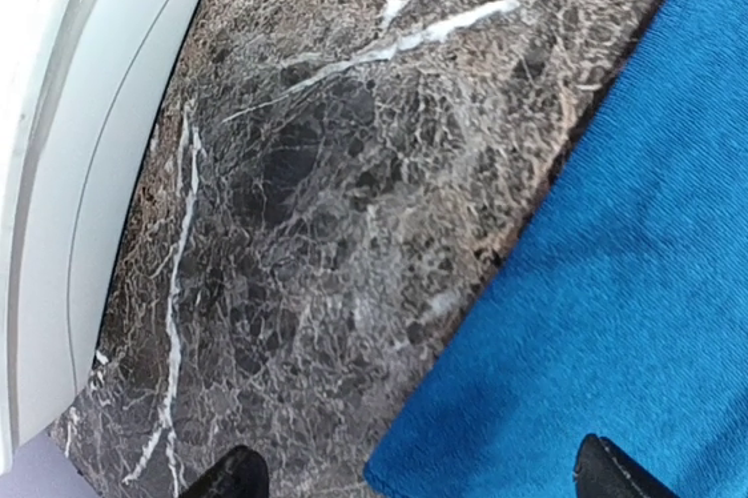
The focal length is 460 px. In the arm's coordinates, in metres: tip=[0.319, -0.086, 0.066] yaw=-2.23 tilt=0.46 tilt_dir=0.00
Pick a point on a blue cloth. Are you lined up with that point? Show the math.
Blue cloth: at (664, 313)
Where the gripper would land: (467, 387)
Error right in the image ≈ 0.060 m
Error up in the image ≈ 0.026 m
Image right, in the arm's axes = (cos(yaw), sin(yaw)) = (cos(-2.23), sin(-2.23)) = (-0.612, -0.790)
Image up, in the arm's axes = (-sin(yaw), cos(yaw)) = (0.790, -0.612)
Move = error right × image right + error up × image up = 0.060 × (-0.612, -0.790) + 0.026 × (0.790, -0.612) = (-0.016, -0.063) m
Target = tip + move = (0.319, -0.086) + (-0.016, -0.063) = (0.303, -0.149) m
Length of the move = √((-0.016)² + (-0.063)²) = 0.065 m
Lined up (within 0.02 m)? 0.065 ≥ 0.02, so no
